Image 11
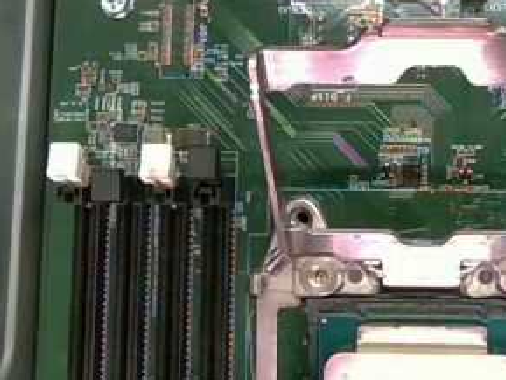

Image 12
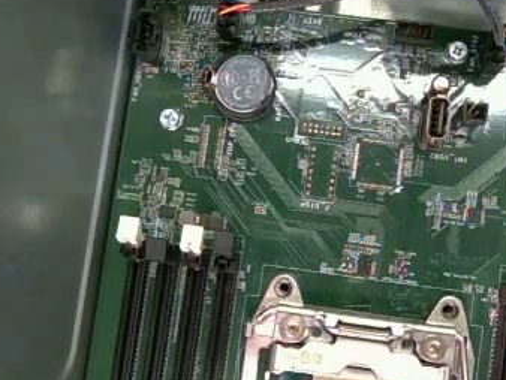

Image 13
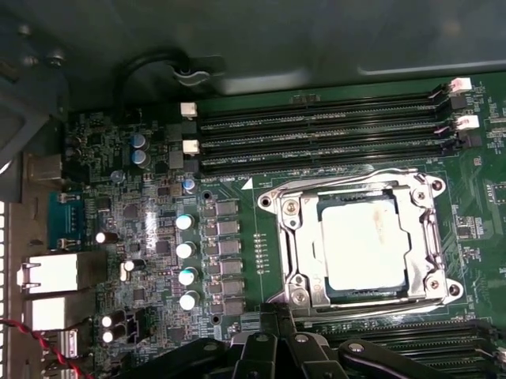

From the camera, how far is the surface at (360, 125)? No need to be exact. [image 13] 7 inches from the camera.
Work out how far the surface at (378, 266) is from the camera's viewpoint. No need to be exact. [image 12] Close to 8 inches.
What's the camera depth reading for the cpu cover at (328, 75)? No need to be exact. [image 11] Depth: 4 inches.
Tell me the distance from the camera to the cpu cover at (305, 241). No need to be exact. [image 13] 6 inches or so.
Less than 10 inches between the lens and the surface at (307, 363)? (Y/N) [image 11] Y.
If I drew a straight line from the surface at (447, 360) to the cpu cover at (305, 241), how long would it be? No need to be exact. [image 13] They're about 4 inches apart.
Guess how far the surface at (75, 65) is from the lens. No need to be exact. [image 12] 7 inches.
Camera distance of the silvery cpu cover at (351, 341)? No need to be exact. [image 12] That's 7 inches.
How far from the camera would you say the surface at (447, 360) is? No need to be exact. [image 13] About 6 inches.
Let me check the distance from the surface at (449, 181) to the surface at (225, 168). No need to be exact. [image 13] Somewhere around 5 inches.
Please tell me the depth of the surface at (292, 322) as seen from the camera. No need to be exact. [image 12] Maybe 7 inches.
